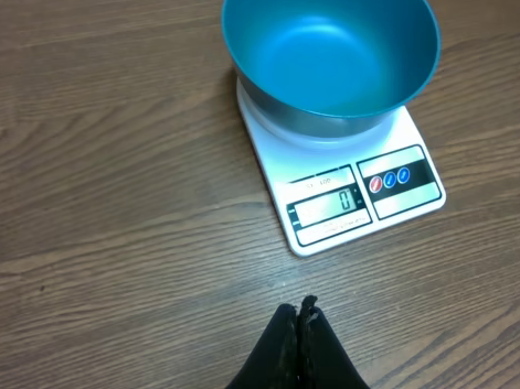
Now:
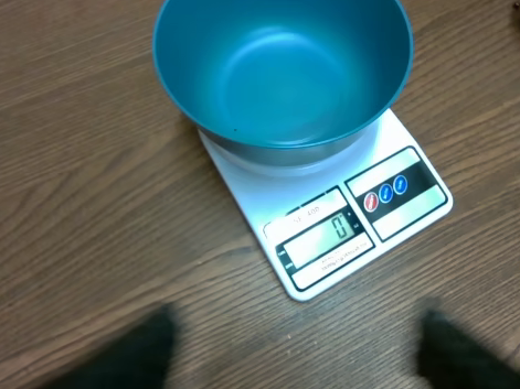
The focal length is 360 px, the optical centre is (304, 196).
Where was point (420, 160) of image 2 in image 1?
[424, 158]
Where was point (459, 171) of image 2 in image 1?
[456, 176]
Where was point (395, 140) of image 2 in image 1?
[406, 137]
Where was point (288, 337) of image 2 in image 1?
[283, 285]
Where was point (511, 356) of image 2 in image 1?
[470, 337]
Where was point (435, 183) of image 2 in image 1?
[433, 180]
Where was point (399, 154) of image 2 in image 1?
[407, 150]
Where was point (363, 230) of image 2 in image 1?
[365, 207]
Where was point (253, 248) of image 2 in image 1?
[266, 204]
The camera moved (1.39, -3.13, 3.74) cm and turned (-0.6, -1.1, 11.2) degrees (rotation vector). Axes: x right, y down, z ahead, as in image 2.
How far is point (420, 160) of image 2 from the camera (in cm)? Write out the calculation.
Match in image 1: (424, 158)
Lens distortion: small
Without the rotation = (424, 158) rotated by (0.6, 1.1, -11.2) degrees = (422, 130)
Shift in y = 130 − 160 = -30 px
Pixels from centre = 130 − 196 = -66 px
Depth = (focal length × move down − pixels from centre × move ahead) / shift = (360 × (-3.13) − (-66) × 3.74) / (-30) = (-1126.8 − (-246.84)) / (-30) = -879.96 / (-30) = 29.3 cm
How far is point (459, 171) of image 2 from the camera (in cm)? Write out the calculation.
Match in image 1: (456, 176)
Lens distortion: small
Without the rotation = (456, 176) rotated by (0.6, 1.1, -11.2) degrees = (457, 142)
Shift in y = 142 − 171 = -29 px
Pixels from centre = 142 − 196 = -54 px
Depth = (focal length × move down − pixels from centre × move ahead) / shift = (360 × (-3.13) − (-54) × 3.74) / (-29) = (-1126.8 − (-201.96)) / (-29) = -924.84 / (-29) = 31.9 cm
